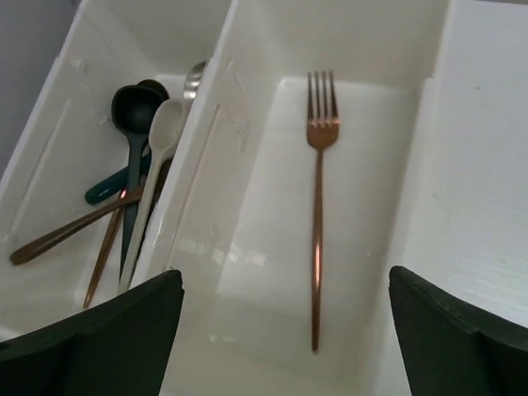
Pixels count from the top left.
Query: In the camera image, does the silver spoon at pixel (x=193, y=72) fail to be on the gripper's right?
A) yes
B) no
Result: A) yes
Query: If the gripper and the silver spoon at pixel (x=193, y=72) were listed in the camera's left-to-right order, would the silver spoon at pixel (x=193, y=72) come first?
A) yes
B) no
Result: A) yes
